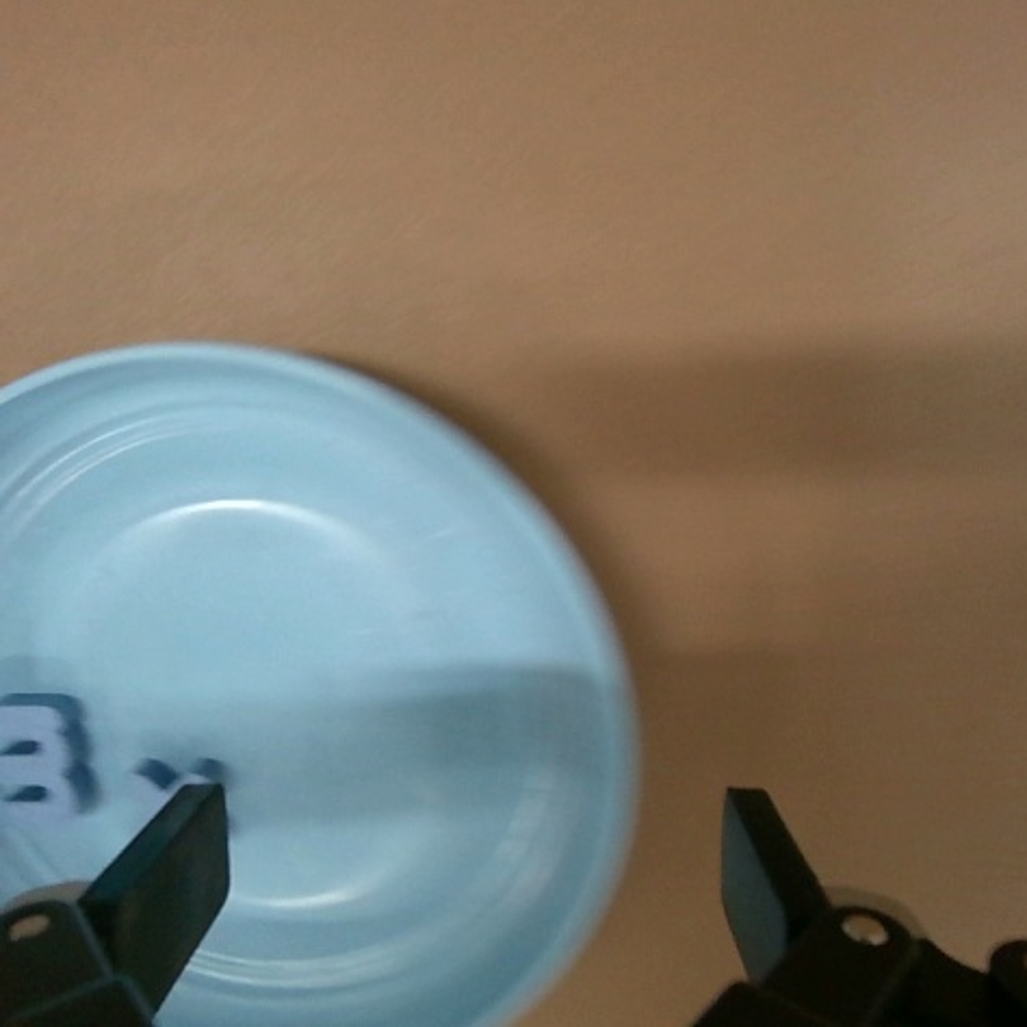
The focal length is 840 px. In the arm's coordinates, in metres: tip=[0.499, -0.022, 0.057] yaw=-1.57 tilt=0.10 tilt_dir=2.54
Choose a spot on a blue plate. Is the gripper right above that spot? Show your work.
Blue plate: pixel (165, 566)
Going straight down, the gripper lands at: (499, 717)
Error right in the image ≈ -0.086 m
Error up in the image ≈ 0.041 m
Image right, in the arm's axes = (cos(yaw), sin(yaw)) = (cos(-1.57), sin(-1.57)) = (0.001, -1.000)
Image up, in the arm's axes = (-sin(yaw), cos(yaw)) = (1.000, 0.001)
Move = error right × image right + error up × image up = -0.086 × (0.001, -1.000) + 0.041 × (1.000, 0.001) = (0.041, 0.086) m
Target = tip + move = (0.499, -0.022) + (0.041, 0.086) = (0.540, 0.064) m
Length of the move = √(0.041² + 0.086²) = 0.095 m
Lined up (within 0.02 m)? 0.095 ≥ 0.02, so no
